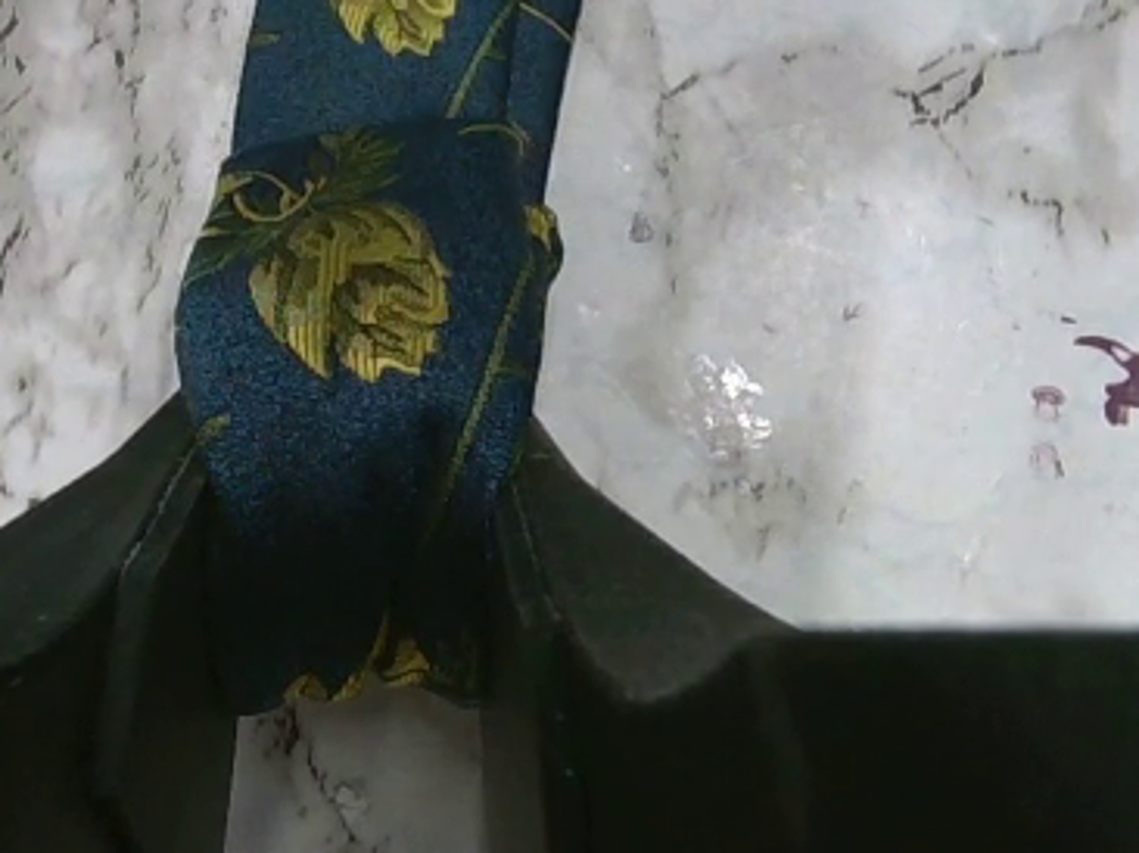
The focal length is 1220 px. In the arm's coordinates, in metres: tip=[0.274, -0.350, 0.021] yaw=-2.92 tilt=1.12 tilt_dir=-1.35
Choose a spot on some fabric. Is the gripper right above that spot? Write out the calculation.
Fabric: pixel (378, 256)
Spot straight below the gripper: (363, 411)
Error right in the image ≈ 0.003 m
Error up in the image ≈ 0.011 m
Image right, in the arm's axes = (cos(yaw), sin(yaw)) = (cos(-2.92), sin(-2.92)) = (-0.976, -0.220)
Image up, in the arm's axes = (-sin(yaw), cos(yaw)) = (0.220, -0.976)
Move = error right × image right + error up × image up = 0.003 × (-0.976, -0.220) + 0.011 × (0.220, -0.976) = (-0.001, -0.011) m
Goal = tip + move = (0.274, -0.350) + (-0.001, -0.011) = (0.273, -0.361) m
Distance to move = √((-0.001)² + (-0.011)²) = 0.011 m
Lined up (within 0.02 m)? 0.011 < 0.02, so yes
